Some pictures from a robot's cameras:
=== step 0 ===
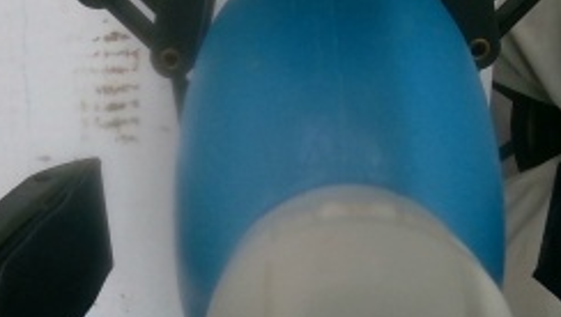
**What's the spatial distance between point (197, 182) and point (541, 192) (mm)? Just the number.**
484

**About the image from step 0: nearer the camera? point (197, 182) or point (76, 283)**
point (197, 182)

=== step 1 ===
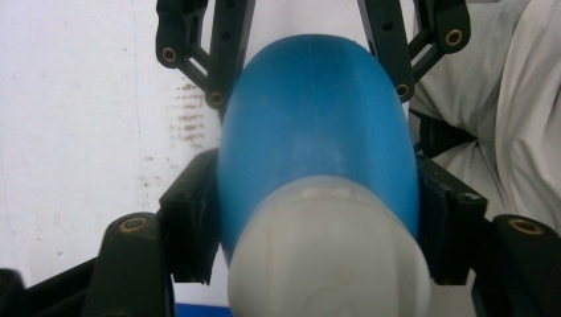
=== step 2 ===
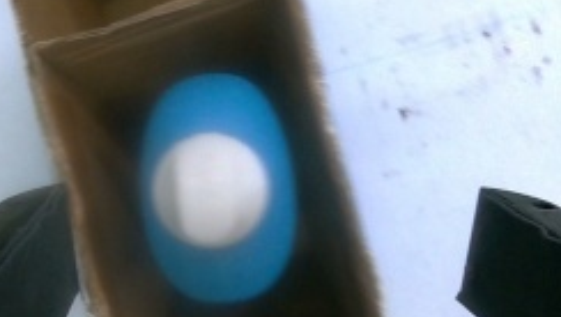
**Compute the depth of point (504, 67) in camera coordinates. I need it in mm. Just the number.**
348

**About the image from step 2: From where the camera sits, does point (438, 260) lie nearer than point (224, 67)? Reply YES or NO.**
NO.

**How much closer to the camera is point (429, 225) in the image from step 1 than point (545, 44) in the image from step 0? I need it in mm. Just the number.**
360

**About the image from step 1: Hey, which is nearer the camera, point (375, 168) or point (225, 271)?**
point (375, 168)

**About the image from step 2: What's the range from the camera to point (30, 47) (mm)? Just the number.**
168

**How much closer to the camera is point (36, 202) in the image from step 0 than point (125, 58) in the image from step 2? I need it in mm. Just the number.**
109

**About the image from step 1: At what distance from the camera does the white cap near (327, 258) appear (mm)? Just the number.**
57

